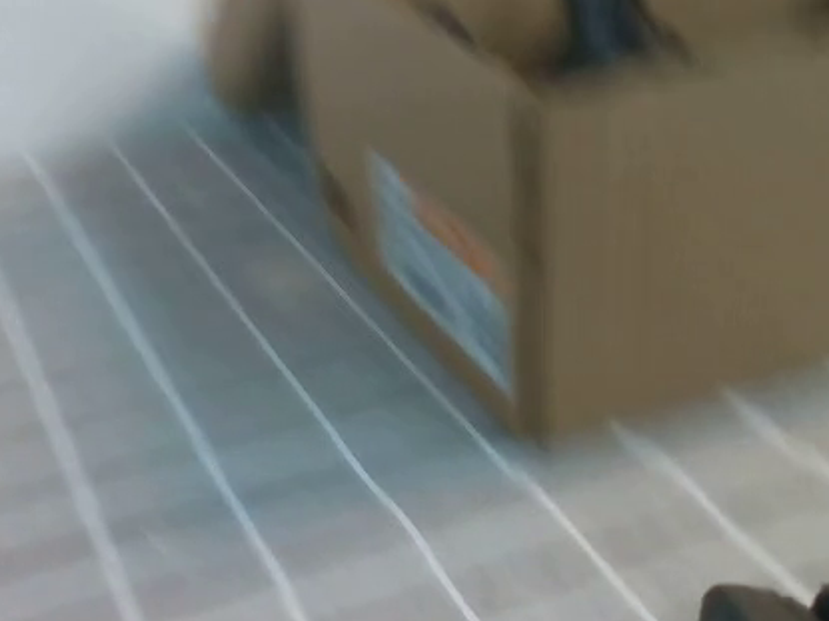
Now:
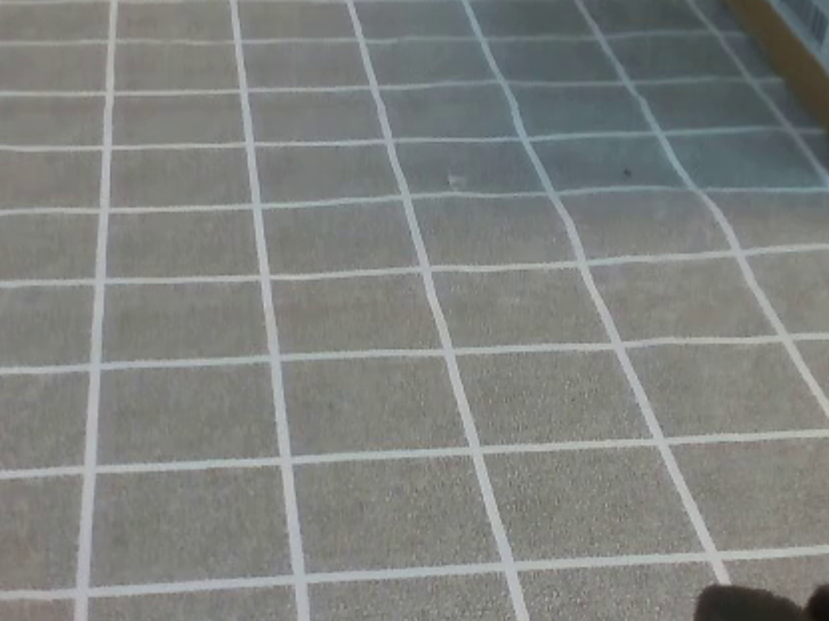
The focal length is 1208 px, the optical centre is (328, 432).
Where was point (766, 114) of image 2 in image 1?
[428, 398]
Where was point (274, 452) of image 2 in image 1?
out of view
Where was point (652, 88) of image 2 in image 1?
[323, 393]
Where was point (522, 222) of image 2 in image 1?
[224, 564]
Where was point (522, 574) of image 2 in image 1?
out of view
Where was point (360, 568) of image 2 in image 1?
out of view
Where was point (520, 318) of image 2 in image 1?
out of view
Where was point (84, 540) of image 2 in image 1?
out of view
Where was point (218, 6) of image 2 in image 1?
out of view
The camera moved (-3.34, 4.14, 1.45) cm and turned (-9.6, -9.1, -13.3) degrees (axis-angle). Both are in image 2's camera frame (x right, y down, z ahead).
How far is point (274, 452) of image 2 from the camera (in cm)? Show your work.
Same point in image 1: out of view, so can't triangulate
Estimated depth ≈ 30.2 cm
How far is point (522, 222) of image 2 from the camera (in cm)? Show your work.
Same point in image 1: (224, 564)
Lens distortion: small
Corrected for the turn = (224, 564) rotated by (9.6, 9.1, 13.3) degrees = (411, 357)
Shift in y = 357 - 222 = 135 px
Pixels from centre = 357 - 432 = -75 px
Depth = (focal length × move down - pixels from centre × move ahead) / shift = (1208 × 4.14 - (-75) × 1.45) / 135 = (5001.12 - (-108.75)) / 135 = 5109.87 / 135 = 37.9 cm
